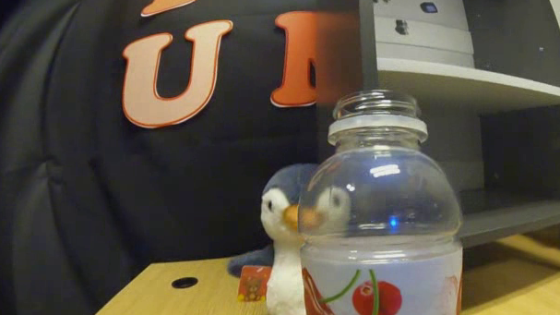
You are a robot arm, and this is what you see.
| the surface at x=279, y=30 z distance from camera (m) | 0.70 |
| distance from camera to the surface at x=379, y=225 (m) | 0.09 |
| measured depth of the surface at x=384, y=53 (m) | 0.58 |
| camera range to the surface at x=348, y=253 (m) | 0.09 |
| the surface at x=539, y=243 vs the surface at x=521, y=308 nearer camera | surface at x=521, y=308 |
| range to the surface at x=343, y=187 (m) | 0.10 |
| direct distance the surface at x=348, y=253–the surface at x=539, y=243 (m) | 0.59 |
